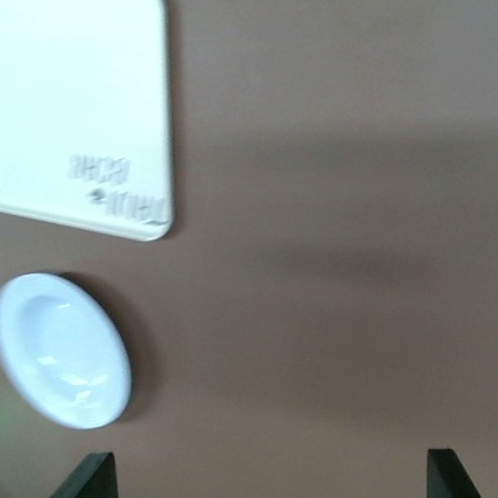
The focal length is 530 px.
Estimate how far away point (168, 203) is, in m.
0.572
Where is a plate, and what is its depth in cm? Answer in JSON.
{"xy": [61, 353], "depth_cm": 71.2}
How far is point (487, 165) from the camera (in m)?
0.436
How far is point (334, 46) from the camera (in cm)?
45.5
